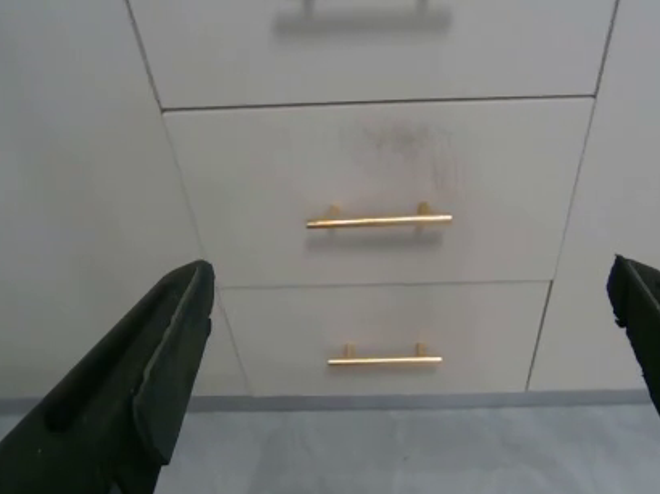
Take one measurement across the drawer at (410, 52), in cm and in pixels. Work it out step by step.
True size: about 39.0 cm
Edge pixels: (145, 52), (602, 52)
Apparent size = 602 - 145 = 457 px
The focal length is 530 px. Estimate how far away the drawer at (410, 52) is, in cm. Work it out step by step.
Depth = focal length * true size / apparent size = 530 * 39.0 / 457 = 45.2 cm
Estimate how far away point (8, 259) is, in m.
0.610
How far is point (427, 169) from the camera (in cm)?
53.1
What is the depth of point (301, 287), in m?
0.636
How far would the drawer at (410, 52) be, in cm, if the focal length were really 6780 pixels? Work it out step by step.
Depth = focal length * true size / apparent size = 6780 * 39.0 / 457 = 578.6 cm
